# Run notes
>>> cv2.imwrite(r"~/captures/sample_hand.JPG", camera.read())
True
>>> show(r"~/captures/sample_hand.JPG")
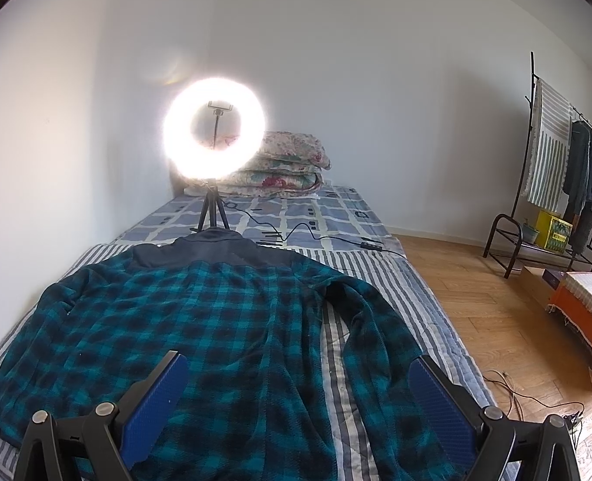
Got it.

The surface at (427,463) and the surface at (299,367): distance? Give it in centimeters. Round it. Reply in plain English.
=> Close to 23 cm.
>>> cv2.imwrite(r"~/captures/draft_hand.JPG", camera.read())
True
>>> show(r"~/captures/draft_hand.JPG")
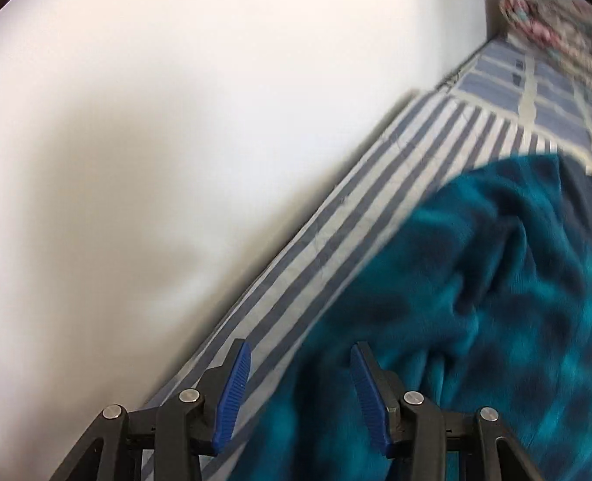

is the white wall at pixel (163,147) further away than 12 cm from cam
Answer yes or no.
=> Yes
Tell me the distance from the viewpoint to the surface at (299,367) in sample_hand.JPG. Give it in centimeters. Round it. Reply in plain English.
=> Maybe 35 cm.
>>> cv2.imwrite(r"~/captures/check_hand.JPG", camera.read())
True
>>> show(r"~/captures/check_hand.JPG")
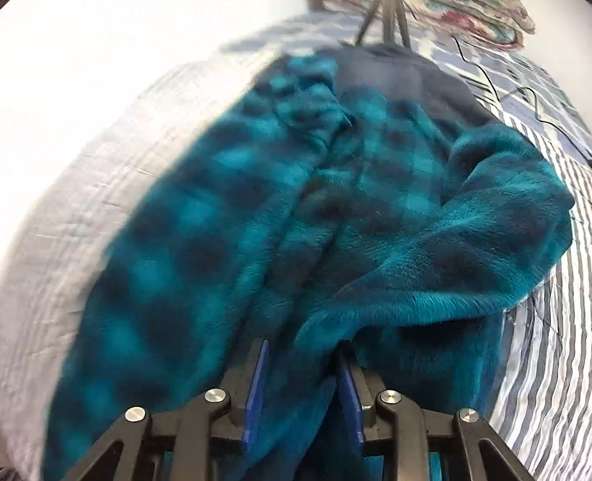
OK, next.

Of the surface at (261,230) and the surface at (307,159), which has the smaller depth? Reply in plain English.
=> The surface at (261,230) is nearer.
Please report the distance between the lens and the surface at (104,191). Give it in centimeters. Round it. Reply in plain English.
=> Somewhere near 27 cm.
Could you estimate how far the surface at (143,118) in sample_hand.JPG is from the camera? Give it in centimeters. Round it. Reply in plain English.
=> Its depth is about 83 cm.
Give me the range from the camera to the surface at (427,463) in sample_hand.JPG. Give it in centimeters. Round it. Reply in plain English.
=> Roughly 21 cm from the viewpoint.
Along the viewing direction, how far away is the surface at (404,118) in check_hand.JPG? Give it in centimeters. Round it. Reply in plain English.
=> Close to 26 cm.
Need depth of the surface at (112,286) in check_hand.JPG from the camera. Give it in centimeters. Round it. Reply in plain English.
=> It's about 16 cm away.
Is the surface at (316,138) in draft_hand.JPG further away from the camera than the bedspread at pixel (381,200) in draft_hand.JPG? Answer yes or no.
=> Yes
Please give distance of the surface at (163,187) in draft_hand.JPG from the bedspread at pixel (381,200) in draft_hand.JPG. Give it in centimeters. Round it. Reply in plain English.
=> 22 cm or so.
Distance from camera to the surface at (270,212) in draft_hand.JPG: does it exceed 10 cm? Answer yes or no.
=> Yes
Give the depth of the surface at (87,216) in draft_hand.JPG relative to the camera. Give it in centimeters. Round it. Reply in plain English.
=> Maybe 17 cm.
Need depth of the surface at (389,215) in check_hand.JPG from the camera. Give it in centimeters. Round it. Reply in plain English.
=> It's 19 cm away.
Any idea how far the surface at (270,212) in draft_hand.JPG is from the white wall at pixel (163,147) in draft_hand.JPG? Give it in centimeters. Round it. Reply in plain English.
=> 16 cm or so.
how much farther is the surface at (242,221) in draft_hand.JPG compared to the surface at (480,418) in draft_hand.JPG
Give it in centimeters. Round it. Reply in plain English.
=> The surface at (242,221) in draft_hand.JPG is farther by 25 cm.
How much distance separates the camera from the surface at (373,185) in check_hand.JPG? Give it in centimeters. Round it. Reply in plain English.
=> Depth: 20 cm.
